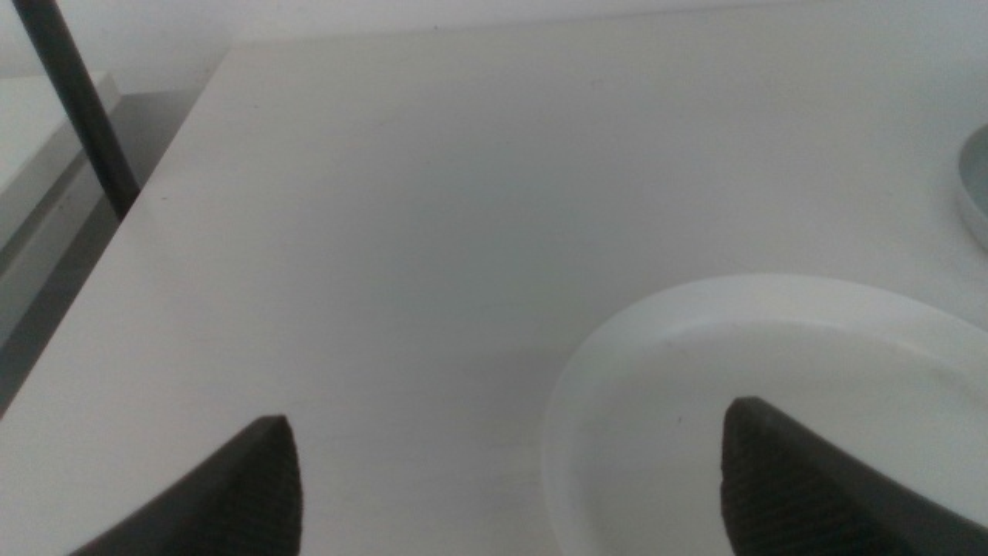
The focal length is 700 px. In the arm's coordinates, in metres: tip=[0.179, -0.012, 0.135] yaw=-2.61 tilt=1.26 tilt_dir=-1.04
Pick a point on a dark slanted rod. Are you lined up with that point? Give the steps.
Dark slanted rod: at (70, 101)
Where the gripper would land if lowered vertically: below the image
Gap right in the image ≈ -0.227 m
Gap up in the image ≈ 0.276 m
Image right, in the arm's axes = (cos(yaw), sin(yaw)) = (cos(-2.61), sin(-2.61)) = (-0.862, -0.507)
Image up, in the arm's axes = (-sin(yaw), cos(yaw)) = (0.507, -0.862)
Move = gap right · image right + gap up · image up = -0.227 · (-0.862, -0.507) + 0.276 · (0.507, -0.862) = (0.336, -0.123) m
New position = tip + move = (0.179, -0.012) + (0.336, -0.123) = (0.515, -0.135) m
Length of the move = √(0.336² + (-0.123)²) = 0.358 m
Lined up (within 0.02 m)? 0.358 ≥ 0.02, so no
